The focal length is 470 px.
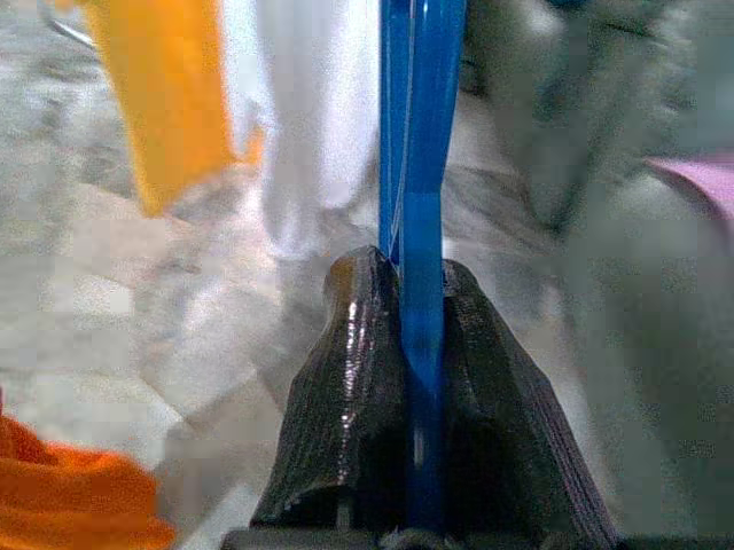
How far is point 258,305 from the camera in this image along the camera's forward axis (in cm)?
92.3

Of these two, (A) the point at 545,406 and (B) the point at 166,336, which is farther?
(B) the point at 166,336

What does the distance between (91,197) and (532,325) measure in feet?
3.391

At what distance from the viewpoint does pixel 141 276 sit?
3.093 ft

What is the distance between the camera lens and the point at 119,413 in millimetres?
773

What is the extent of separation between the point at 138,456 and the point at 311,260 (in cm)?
48.5

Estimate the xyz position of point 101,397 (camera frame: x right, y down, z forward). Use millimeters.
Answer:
(-461, 216, 787)

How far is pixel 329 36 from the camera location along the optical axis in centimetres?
60.8

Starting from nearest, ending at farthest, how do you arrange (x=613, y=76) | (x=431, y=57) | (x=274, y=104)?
1. (x=431, y=57)
2. (x=274, y=104)
3. (x=613, y=76)

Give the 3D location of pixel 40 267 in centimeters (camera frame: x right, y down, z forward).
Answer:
(-67.2, -0.7, 93.5)

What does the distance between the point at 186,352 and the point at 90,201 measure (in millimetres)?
494

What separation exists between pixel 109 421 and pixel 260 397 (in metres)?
0.248

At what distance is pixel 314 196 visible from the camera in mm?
842

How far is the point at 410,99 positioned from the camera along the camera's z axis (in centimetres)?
6.5

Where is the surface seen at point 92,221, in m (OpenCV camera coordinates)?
(-0.621, -0.110, 1.026)

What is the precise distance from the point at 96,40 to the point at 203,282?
1.538 feet

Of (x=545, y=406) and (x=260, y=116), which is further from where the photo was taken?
(x=260, y=116)

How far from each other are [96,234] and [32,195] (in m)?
0.217

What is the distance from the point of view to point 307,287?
0.962m

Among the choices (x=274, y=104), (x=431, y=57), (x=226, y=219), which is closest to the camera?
(x=431, y=57)

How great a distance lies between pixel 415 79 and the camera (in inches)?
2.50

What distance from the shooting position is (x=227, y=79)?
65.3 centimetres

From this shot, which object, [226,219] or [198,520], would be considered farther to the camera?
[226,219]
